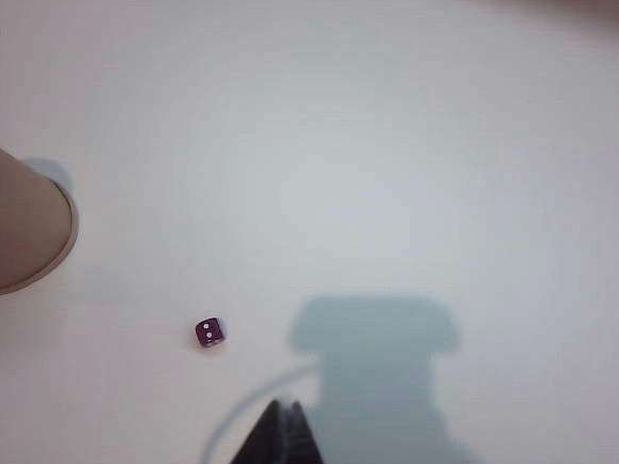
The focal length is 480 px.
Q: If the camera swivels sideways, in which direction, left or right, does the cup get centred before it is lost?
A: Left.
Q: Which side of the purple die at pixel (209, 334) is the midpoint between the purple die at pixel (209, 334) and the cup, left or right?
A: Left.
